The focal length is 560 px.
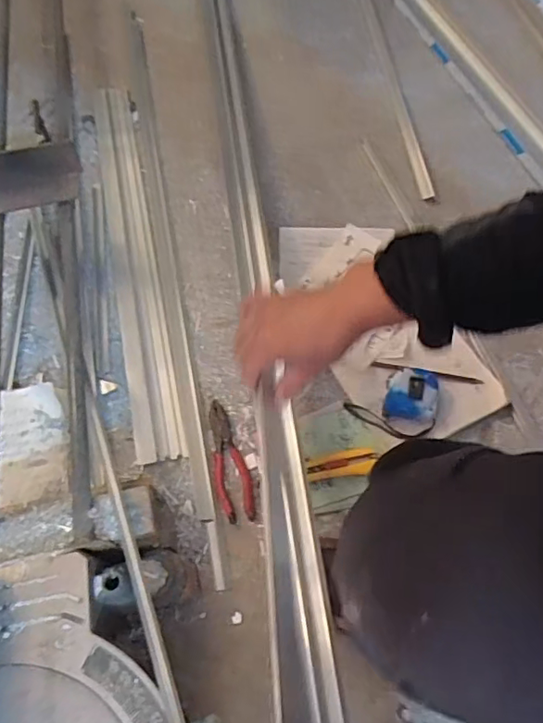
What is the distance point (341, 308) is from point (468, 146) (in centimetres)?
73.2

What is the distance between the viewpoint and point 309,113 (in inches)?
41.57

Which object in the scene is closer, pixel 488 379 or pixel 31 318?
pixel 488 379

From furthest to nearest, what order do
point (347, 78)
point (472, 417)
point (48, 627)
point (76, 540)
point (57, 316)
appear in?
point (347, 78) > point (57, 316) > point (472, 417) > point (76, 540) > point (48, 627)

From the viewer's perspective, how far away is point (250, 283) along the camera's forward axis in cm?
83.1

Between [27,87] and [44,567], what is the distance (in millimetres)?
1051

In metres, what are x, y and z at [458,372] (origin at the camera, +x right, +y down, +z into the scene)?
(0.261, 0.017, 0.781)

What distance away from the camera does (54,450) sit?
2.476 feet

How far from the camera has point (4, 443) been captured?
75.4 cm

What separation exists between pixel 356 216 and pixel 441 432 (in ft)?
1.317

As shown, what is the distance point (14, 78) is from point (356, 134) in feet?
2.376

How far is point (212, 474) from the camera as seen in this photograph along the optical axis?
0.739 meters

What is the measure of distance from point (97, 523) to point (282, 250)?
509 millimetres

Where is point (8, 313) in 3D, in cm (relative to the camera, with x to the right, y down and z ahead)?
(-41.8, -7.5, 89.0)

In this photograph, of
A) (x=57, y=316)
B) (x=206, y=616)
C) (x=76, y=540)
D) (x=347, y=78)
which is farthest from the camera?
(x=347, y=78)

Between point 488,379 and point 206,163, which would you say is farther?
point 206,163

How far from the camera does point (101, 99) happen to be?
113.7 centimetres

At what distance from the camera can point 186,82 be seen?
1076mm

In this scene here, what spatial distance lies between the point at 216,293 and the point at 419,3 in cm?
88.9

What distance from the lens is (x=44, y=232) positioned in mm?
960

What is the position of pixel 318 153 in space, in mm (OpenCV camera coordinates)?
(83, -367, 1020)

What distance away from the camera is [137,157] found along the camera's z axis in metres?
1.050

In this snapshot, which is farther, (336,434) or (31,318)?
(31,318)
